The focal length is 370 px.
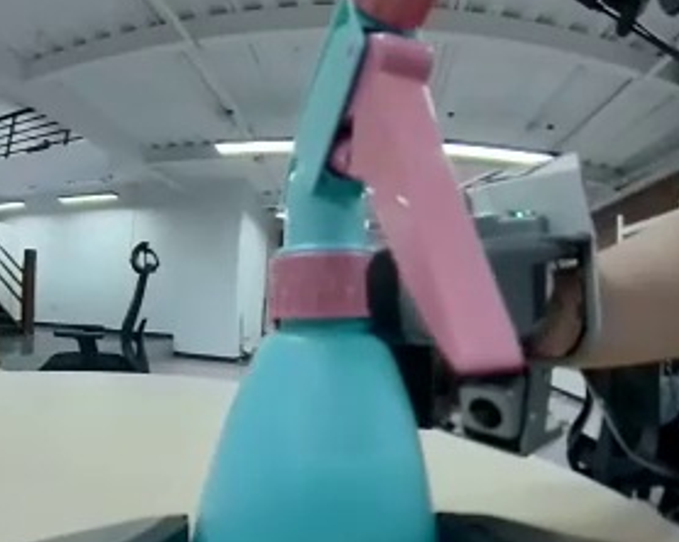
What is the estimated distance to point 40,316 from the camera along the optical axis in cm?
503.6

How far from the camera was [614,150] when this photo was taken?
367.9 cm

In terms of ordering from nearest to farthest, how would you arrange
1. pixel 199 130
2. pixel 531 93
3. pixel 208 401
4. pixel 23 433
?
pixel 23 433 → pixel 208 401 → pixel 531 93 → pixel 199 130

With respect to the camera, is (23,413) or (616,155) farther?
(616,155)

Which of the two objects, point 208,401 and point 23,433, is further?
point 208,401

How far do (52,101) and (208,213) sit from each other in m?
2.543

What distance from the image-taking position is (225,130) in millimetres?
4105

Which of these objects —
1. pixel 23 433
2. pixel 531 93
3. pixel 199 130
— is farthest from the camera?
pixel 199 130

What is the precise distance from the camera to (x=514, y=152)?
11.032 ft

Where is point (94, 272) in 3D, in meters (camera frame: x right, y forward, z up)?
(-3.806, 5.078, 0.096)

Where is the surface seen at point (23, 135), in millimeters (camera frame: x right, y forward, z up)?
(-4917, 4674, 2392)

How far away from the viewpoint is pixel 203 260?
5.084 m

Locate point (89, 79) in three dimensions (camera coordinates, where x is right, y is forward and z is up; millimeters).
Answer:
(-2214, 2850, 1850)

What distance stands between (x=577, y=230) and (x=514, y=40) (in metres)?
2.729

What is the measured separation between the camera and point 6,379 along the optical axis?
1.464 ft

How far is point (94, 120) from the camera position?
3452 mm

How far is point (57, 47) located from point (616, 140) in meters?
5.269

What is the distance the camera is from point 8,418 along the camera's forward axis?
0.311m

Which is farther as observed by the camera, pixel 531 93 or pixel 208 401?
pixel 531 93

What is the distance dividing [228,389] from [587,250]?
57.0 centimetres

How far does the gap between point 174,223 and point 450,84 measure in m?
4.007

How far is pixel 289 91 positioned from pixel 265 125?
2.494 ft

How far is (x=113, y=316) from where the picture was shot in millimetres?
5067
